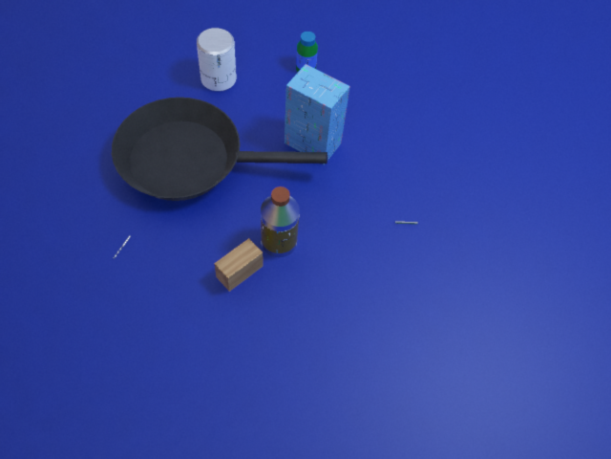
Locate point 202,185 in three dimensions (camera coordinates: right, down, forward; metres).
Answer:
(-0.194, -0.082, 1.234)

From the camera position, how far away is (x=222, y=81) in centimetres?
133.6

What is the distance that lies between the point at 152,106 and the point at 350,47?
46.5 centimetres

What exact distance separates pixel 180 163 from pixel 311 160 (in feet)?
0.847

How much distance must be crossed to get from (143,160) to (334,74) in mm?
450

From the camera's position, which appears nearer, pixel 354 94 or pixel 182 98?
pixel 182 98

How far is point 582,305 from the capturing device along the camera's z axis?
1.149m

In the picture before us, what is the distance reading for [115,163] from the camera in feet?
3.943

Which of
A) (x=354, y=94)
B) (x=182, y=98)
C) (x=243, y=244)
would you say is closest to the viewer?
(x=243, y=244)

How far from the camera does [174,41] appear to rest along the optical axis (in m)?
1.430

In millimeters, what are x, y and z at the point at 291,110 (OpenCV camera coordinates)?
(-26, -220, 1206)

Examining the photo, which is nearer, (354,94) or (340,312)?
(340,312)

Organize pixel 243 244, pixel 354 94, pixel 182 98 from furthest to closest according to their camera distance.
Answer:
pixel 354 94 > pixel 182 98 > pixel 243 244

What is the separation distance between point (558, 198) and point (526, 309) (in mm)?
258

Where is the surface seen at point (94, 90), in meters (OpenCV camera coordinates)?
(-0.435, -0.287, 1.347)

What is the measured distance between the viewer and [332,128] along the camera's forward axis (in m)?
1.204

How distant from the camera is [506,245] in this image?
1.205m

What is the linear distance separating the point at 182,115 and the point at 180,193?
0.182 metres

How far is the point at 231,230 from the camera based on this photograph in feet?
3.908

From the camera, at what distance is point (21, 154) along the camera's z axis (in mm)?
1255

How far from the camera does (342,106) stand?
118.7cm

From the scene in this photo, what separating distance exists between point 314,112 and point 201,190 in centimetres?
25.9

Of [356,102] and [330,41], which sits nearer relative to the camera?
[356,102]
